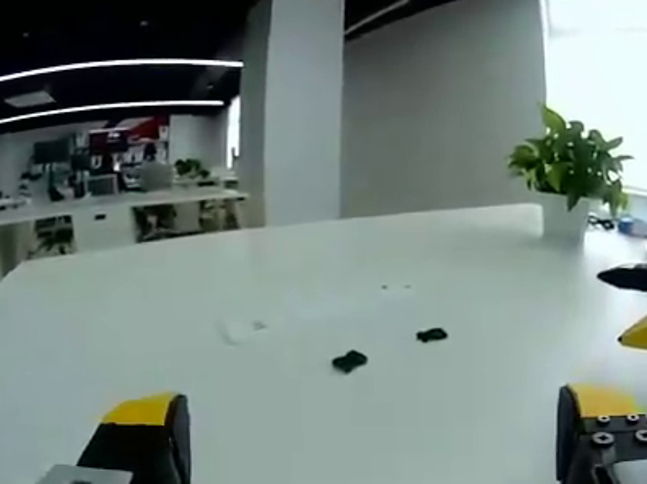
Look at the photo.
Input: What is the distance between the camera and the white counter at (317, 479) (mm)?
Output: 177 mm
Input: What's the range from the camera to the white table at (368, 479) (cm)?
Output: 17.5 cm
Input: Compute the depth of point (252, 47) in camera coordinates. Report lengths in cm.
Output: 243.5 cm
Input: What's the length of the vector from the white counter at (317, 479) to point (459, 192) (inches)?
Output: 104.1 in
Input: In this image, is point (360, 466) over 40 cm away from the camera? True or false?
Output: false
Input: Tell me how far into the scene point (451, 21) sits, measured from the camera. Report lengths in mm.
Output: 2271 mm
